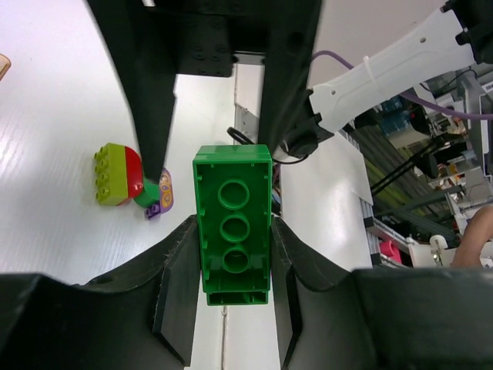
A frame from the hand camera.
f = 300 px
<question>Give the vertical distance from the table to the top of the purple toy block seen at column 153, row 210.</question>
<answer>Its top is 2.7 centimeters up.</answer>
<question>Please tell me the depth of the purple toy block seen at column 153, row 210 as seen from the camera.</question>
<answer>Approximately 35.7 centimeters.</answer>
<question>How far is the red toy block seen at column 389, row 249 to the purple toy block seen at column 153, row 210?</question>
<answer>Roughly 78.7 centimeters.</answer>
